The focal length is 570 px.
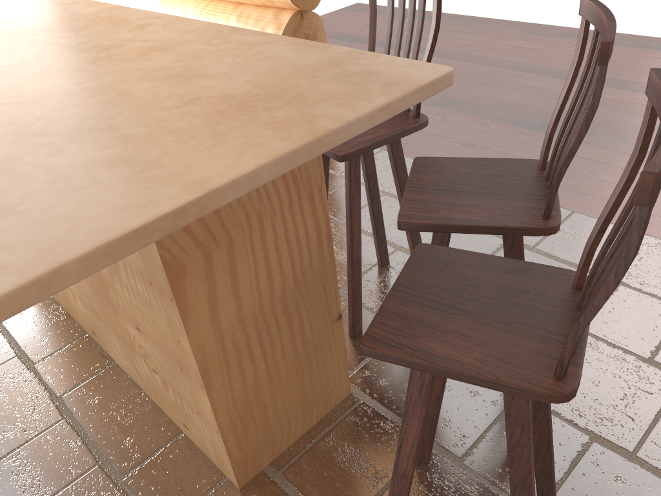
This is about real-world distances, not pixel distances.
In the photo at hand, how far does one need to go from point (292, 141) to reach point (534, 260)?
195 centimetres

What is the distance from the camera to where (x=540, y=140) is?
3717 mm

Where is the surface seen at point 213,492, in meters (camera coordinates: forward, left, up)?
(1.90, 0.39, -0.81)

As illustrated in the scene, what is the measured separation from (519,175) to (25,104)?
53.2 inches

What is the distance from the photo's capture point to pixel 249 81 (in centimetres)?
139

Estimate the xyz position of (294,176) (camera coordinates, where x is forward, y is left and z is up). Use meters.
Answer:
(1.56, 0.10, 0.19)

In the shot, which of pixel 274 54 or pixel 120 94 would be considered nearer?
pixel 120 94

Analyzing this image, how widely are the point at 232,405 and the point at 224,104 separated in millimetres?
909

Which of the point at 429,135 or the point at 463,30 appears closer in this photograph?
the point at 429,135

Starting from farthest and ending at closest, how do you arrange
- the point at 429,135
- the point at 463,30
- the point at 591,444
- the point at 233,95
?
the point at 463,30 > the point at 429,135 > the point at 591,444 > the point at 233,95

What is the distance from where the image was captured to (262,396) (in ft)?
5.92

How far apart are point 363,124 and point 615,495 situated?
141 cm

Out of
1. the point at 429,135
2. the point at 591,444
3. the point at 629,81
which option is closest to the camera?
the point at 591,444

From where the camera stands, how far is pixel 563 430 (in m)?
1.95

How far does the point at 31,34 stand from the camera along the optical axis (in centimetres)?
208

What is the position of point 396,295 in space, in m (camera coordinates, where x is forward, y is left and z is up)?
(1.30, -0.15, -0.11)

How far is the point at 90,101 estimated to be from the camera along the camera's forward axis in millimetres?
1397

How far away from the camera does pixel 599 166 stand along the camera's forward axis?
11.0 feet

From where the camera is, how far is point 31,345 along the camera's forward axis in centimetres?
259

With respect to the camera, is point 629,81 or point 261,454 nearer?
point 261,454

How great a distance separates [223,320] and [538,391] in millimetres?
853

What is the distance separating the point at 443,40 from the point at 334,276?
15.0 feet

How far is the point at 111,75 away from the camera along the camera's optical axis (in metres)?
1.55
